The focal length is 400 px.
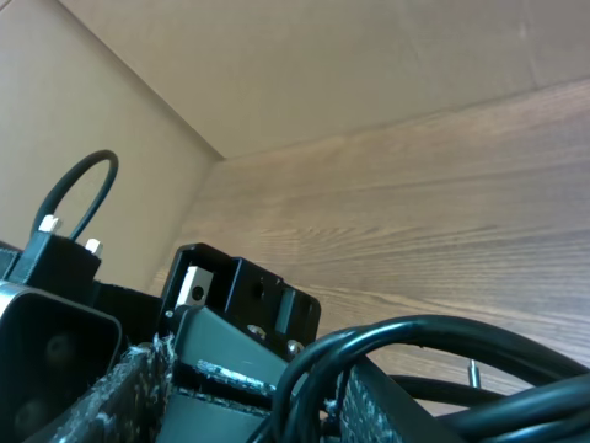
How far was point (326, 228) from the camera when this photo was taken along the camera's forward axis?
0.789 metres

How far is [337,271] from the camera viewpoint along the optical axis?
2.332 feet

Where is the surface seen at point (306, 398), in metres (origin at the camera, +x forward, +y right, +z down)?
(0.097, 0.003, 0.042)

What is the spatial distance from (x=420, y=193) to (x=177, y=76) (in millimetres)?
668

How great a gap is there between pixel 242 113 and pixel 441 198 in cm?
56.3

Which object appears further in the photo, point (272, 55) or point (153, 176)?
point (153, 176)

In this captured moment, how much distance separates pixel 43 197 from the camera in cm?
91.7

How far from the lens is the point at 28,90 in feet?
2.951

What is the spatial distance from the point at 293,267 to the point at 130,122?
65.9 centimetres

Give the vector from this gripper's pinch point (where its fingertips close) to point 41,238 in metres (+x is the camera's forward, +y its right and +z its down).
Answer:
(0.011, -0.062, -0.030)

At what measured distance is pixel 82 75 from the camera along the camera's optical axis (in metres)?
0.993

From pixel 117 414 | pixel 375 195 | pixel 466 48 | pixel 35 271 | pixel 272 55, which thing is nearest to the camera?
pixel 117 414

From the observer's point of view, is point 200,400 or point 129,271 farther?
point 129,271

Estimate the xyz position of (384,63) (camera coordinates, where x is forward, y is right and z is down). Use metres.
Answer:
(0.736, 0.160, -0.286)

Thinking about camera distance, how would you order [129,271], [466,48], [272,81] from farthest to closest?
[129,271], [272,81], [466,48]

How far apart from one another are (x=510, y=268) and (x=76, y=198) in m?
0.943

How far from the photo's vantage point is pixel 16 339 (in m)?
0.093

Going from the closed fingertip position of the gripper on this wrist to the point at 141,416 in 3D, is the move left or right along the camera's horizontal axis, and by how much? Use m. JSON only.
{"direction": "left", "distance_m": 0.019}

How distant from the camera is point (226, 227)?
1.012m

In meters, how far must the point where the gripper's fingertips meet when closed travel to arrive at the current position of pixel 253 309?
0.073

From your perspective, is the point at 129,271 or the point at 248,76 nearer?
the point at 248,76

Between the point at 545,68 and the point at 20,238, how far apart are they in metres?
1.089

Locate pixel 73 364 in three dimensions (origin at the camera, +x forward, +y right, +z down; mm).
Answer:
(109, -64, 41)

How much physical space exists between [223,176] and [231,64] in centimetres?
37.6

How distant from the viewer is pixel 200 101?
1.040 metres

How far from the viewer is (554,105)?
25.28 inches

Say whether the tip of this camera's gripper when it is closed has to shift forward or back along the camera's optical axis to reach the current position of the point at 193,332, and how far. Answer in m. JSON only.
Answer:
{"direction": "forward", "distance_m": 0.037}
